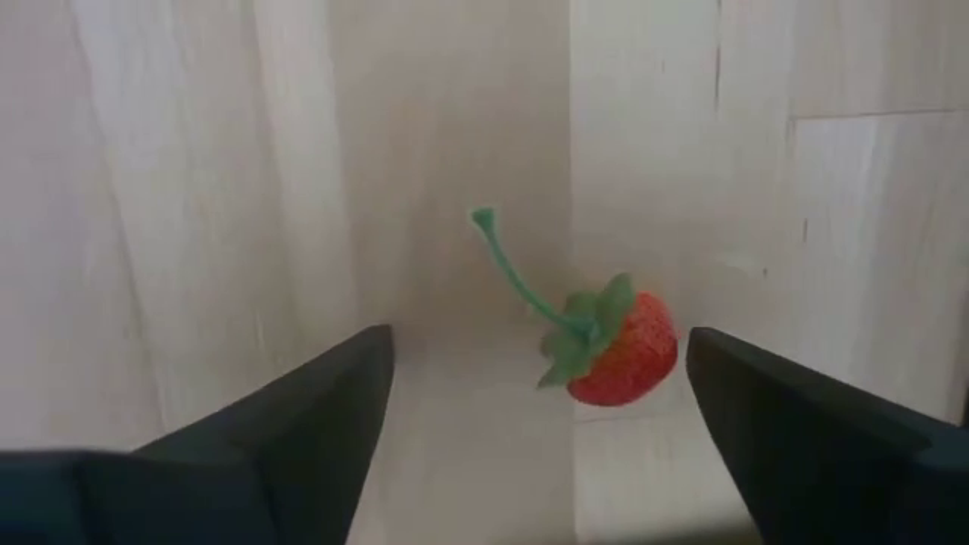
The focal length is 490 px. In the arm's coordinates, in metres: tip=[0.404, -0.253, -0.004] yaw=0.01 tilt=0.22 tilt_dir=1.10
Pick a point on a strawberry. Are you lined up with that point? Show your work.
Strawberry: pixel (610, 341)
Spot straight below the gripper: (526, 347)
Gap right in the image ~ 0.014 m
Gap up in the image ~ 0.006 m
Image right, in the arm's axes = (cos(yaw), sin(yaw)) = (cos(0.01), sin(0.01)) = (1.000, 0.010)
Image up, in the arm's axes = (-sin(yaw), cos(yaw)) = (-0.010, 1.000)
Move = gap right * image right + gap up * image up = 0.014 * (1.000, 0.010) + 0.006 * (-0.010, 1.000) = (0.014, 0.006) m
New position = tip + move = (0.404, -0.253) + (0.014, 0.006) = (0.418, -0.247) m
Length of the move = sqrt(0.014**2 + 0.006**2) = 0.015 m
Lined up (within 0.02 m)? 0.015 < 0.02, so yes
